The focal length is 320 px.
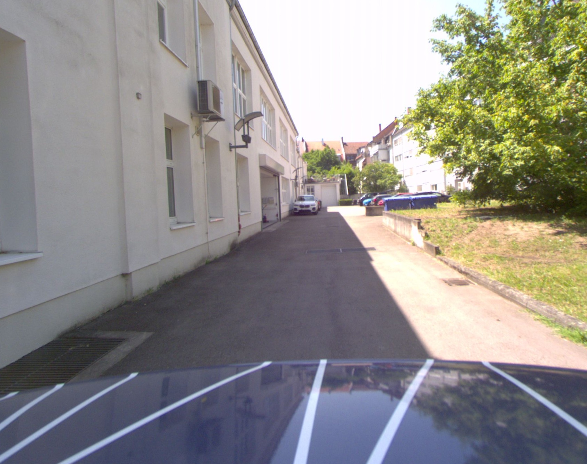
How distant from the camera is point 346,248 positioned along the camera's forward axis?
33.7 feet

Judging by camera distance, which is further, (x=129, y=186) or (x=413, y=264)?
(x=413, y=264)

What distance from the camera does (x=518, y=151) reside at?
7.07 m

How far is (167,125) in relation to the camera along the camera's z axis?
664 centimetres

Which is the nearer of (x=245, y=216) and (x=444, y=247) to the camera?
(x=444, y=247)

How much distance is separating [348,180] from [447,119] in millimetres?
51518

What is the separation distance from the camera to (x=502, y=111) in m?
6.64

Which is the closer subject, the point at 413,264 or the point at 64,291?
the point at 64,291

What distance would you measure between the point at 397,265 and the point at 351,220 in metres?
12.7

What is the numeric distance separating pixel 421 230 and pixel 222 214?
19.3 feet

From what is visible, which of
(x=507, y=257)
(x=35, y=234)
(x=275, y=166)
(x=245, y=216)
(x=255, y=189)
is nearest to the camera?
(x=35, y=234)

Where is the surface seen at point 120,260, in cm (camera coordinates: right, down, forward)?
(-251, 40, 497)

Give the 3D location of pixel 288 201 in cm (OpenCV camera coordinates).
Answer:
(-32, -267, 2750)

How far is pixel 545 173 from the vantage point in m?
7.41

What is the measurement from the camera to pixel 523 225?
25.0ft

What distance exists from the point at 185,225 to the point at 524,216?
9897 millimetres

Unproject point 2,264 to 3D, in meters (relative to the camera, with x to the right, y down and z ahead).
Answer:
(-3.04, 0.32, 3.69)

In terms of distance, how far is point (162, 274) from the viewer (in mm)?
6296

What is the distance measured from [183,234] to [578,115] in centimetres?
938

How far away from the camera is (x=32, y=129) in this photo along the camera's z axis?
364cm

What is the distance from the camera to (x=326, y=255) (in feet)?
30.9

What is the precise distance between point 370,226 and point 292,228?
441 cm

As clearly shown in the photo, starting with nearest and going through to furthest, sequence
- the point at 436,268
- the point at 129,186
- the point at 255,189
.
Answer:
1. the point at 129,186
2. the point at 436,268
3. the point at 255,189
